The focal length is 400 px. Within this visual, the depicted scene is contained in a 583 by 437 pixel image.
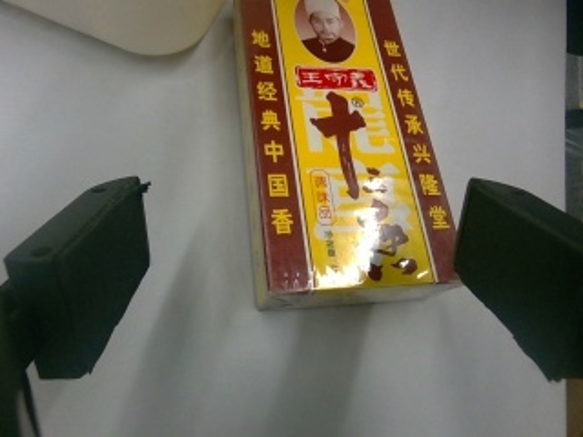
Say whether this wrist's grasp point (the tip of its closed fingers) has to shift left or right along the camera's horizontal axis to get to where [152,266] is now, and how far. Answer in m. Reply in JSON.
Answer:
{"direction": "left", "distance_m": 0.043}

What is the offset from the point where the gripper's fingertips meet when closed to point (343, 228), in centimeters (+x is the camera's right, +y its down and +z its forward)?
(1.4, 0.7, 0.4)

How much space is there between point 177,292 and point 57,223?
5.0 cm

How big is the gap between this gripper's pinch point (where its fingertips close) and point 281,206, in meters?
0.004

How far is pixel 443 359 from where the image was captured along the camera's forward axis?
12.8 cm

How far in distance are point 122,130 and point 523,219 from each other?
12.1 centimetres

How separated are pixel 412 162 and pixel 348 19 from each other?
6.1 cm

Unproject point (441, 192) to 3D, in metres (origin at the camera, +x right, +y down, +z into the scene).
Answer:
(0.046, -0.008, 0.124)

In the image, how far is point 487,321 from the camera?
0.14 metres

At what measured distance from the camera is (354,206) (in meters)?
0.12

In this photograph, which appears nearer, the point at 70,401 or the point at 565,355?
the point at 565,355

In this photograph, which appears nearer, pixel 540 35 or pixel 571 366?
pixel 571 366

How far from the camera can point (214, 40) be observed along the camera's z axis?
0.516ft

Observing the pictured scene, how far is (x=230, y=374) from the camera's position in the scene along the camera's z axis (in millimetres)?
111

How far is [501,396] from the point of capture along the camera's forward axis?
128mm

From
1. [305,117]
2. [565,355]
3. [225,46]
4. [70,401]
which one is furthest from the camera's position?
[225,46]

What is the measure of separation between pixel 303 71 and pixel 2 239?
105mm

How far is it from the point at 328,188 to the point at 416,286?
37mm

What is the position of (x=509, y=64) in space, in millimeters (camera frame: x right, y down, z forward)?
(106, -75, 195)

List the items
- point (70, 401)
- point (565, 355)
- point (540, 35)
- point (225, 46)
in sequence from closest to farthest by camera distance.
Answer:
1. point (565, 355)
2. point (70, 401)
3. point (225, 46)
4. point (540, 35)

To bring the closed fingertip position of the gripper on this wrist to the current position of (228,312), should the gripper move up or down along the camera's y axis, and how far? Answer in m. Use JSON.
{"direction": "down", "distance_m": 0.033}

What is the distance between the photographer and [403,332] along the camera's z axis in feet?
0.42

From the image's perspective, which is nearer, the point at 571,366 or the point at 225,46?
the point at 571,366

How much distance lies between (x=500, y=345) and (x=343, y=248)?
7.0 cm

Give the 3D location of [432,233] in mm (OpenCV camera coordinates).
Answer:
(41, 5, 117)

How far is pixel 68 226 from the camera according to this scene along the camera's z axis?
0.234ft

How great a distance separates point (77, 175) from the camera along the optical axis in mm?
123
